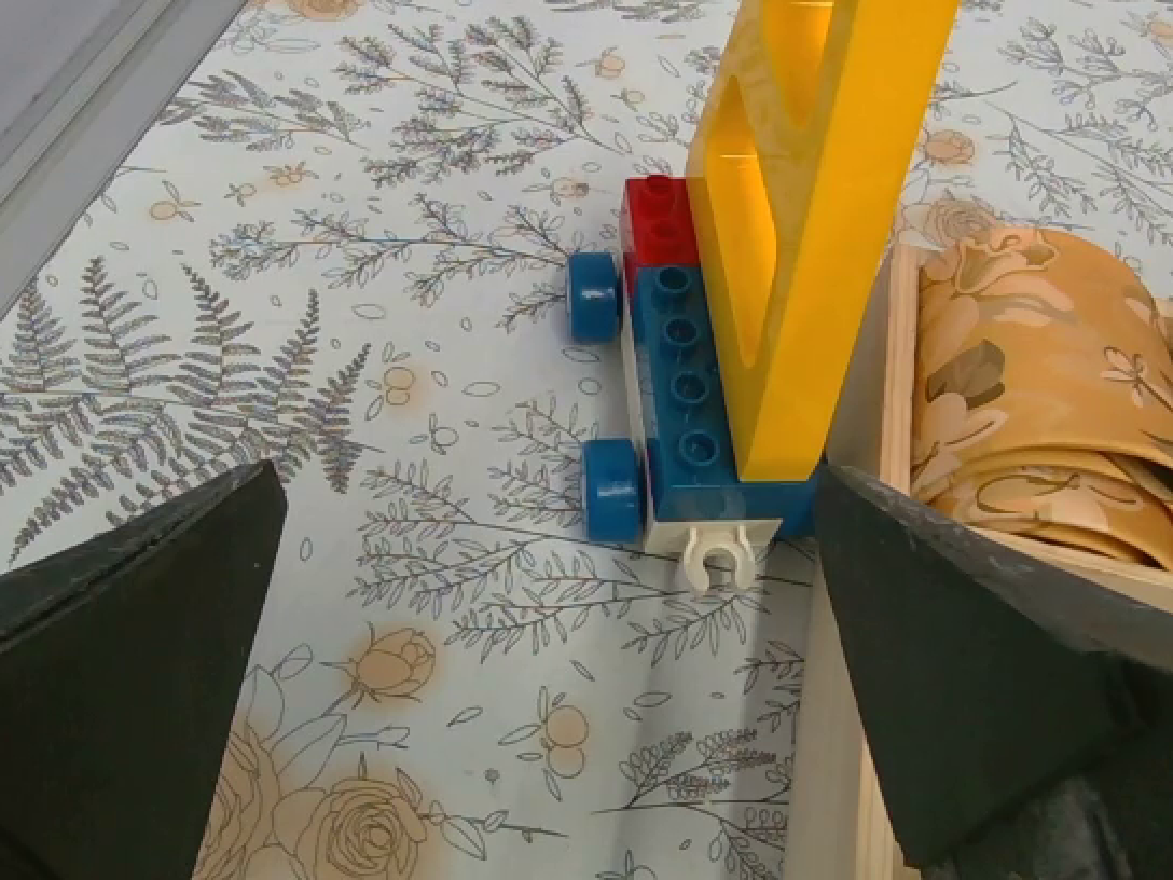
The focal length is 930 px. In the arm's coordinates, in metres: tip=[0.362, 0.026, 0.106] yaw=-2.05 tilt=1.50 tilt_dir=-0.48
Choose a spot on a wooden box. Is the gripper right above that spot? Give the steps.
Wooden box: at (842, 842)
Where the gripper would land: (525, 677)
Offset right in the picture: about 0.062 m
Offset up in the picture: about -0.041 m
Picture right, in the arm's axes = (cos(yaw), sin(yaw)) = (cos(-2.05), sin(-2.05)) = (-0.461, -0.887)
Picture up, in the arm's axes = (-sin(yaw), cos(yaw)) = (0.887, -0.461)
Move = offset right * picture right + offset up * picture up = 0.062 * (-0.461, -0.887) + (-0.041) * (0.887, -0.461) = (-0.065, -0.036) m
New position = tip + move = (0.362, 0.026) + (-0.065, -0.036) = (0.297, -0.010) m
Distance to move = sqrt((-0.065)^2 + (-0.036)^2) = 0.074 m
Lined up (within 0.02 m)? 0.074 >= 0.02, so no
